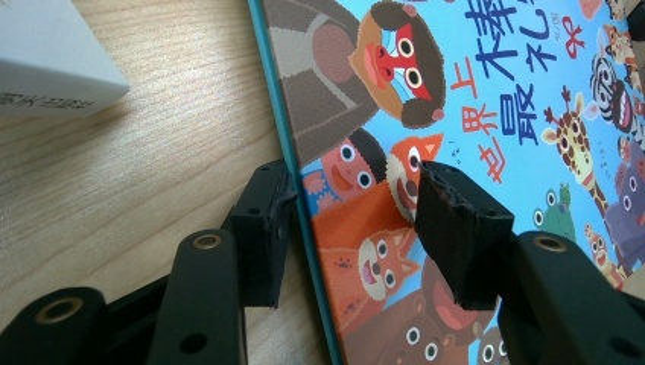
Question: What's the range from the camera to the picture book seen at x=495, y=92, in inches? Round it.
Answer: 5

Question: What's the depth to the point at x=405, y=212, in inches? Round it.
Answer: 4

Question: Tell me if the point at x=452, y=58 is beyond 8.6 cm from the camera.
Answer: Yes.

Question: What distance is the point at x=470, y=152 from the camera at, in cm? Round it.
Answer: 13

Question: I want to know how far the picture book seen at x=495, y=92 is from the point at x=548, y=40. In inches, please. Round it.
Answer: 2

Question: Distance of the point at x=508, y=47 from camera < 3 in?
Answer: No.

